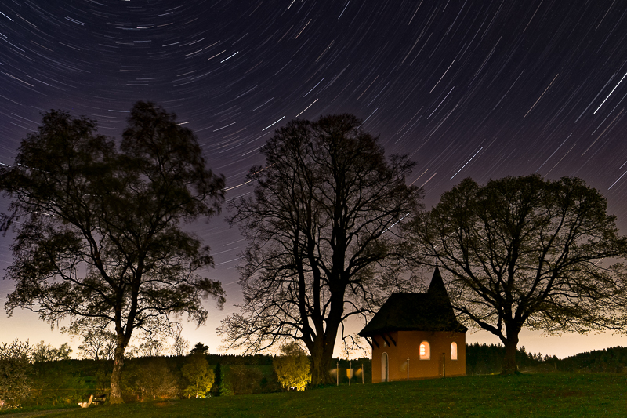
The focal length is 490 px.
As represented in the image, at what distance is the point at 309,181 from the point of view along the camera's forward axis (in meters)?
27.9

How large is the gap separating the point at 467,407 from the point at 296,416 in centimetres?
554

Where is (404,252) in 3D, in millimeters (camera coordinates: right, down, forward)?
(5209, 2459, 27938)

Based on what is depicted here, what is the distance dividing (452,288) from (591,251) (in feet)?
25.6

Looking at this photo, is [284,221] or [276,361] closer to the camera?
[284,221]

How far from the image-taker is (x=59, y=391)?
35031 millimetres

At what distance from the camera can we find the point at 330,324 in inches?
1067

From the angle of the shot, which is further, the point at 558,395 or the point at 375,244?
the point at 375,244

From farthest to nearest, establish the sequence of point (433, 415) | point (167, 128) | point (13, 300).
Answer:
point (167, 128) → point (13, 300) → point (433, 415)

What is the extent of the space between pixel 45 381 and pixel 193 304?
1742 cm

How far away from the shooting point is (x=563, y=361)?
38188mm

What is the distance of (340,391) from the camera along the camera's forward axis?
72.5 ft

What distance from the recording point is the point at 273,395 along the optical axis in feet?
79.9

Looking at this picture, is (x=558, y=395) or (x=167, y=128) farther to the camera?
(x=167, y=128)

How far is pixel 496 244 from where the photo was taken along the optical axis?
28609 mm

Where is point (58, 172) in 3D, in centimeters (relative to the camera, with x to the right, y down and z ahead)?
(-1250, -181, 2400)

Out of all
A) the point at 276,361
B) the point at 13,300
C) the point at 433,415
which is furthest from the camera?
the point at 276,361

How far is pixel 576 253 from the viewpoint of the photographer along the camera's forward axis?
27.4 m

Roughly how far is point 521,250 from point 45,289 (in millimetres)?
25058

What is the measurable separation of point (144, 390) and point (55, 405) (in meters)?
29.2

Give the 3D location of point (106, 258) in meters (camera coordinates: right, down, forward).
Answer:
(-10.56, 2.53, 25.05)

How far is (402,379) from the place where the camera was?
106 ft

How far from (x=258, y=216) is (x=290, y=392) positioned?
377 inches
